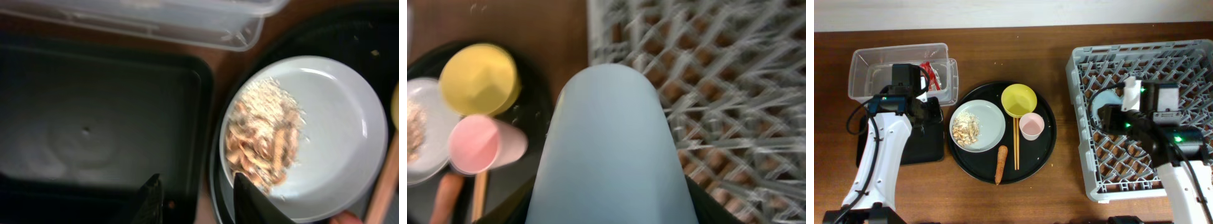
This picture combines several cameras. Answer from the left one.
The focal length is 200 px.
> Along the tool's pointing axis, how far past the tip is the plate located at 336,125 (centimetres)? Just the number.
14
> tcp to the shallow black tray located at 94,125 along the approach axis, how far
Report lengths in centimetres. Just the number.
13
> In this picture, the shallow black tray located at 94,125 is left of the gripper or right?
left
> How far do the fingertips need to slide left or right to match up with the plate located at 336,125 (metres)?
right 0.16
